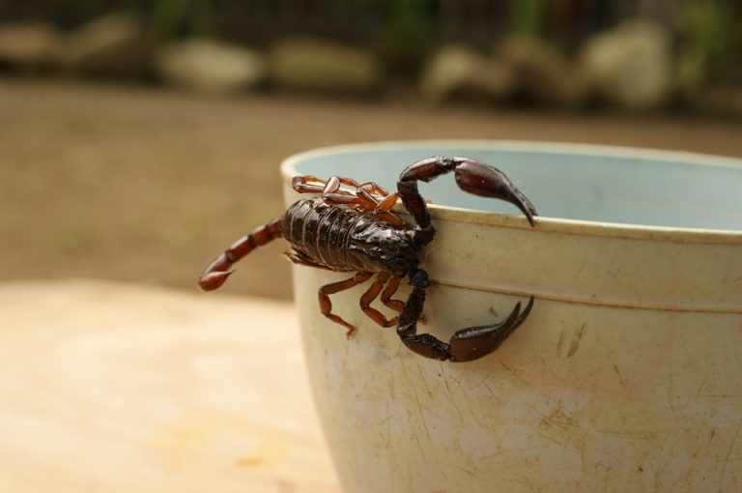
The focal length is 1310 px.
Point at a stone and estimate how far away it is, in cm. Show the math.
Position in the image: (324, 66)
Opposite edges: (269, 58), (381, 74)
Span in pixels = sqrt((381 - 269)^2 + (74 - 58)^2) = 113 px
True span: about 26.0 cm
Depth = focal length * true span / span in pixels = 1310 * 26.0 / 113 = 301.4 cm
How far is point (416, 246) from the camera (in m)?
0.438
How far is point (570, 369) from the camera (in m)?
0.434
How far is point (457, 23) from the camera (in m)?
3.305
